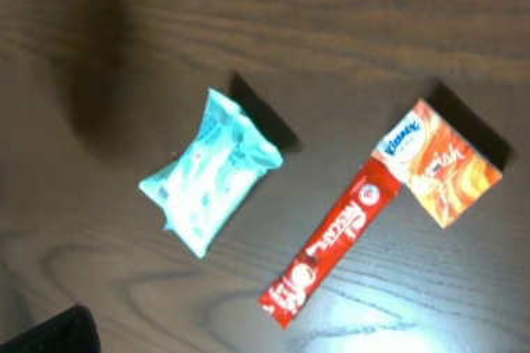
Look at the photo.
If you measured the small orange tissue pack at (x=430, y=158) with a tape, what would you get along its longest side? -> 7 cm
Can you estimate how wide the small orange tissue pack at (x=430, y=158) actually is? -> 5 cm
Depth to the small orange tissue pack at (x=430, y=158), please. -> 29 cm
